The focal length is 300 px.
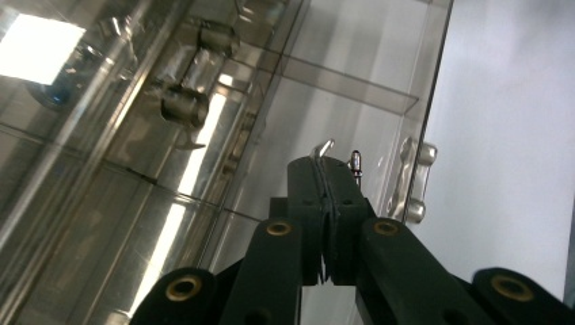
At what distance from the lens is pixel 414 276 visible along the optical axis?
2.22 inches

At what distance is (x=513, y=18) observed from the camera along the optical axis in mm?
199

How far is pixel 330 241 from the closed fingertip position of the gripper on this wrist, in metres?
0.037

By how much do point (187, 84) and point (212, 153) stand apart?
0.086 m

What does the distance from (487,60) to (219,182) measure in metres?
0.188

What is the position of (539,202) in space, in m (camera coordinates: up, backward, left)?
(-0.023, -0.167, -0.144)

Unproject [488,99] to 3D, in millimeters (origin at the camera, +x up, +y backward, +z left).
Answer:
(40, -183, -126)

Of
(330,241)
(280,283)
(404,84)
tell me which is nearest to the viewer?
(280,283)

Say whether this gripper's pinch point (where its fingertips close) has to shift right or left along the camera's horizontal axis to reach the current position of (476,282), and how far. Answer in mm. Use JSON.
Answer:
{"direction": "right", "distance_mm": 27}

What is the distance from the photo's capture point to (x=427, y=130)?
17.8 centimetres

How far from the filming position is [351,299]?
0.504 ft

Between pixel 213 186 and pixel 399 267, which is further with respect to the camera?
pixel 213 186

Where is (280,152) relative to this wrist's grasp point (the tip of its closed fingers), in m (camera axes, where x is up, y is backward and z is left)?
(0.014, -0.061, 0.014)

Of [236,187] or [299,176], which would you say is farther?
[236,187]

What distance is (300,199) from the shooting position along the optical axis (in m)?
0.084

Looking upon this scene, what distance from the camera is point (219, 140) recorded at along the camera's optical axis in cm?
17.6

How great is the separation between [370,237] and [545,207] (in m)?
0.160

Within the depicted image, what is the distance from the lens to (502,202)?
167mm

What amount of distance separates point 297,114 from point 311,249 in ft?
0.375

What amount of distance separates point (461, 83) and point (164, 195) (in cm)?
19.4

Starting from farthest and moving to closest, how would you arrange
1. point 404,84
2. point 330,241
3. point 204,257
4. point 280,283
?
point 404,84 → point 204,257 → point 330,241 → point 280,283

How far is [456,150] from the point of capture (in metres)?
0.175

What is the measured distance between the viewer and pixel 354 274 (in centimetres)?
7.9

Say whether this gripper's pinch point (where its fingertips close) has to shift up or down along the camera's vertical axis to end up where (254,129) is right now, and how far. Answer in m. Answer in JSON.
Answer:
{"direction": "up", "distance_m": 0.028}

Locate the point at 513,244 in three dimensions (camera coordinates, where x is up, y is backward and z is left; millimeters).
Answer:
(-45, -161, -124)

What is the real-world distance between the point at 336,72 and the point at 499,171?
11.4 cm

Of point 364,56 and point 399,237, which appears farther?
point 364,56
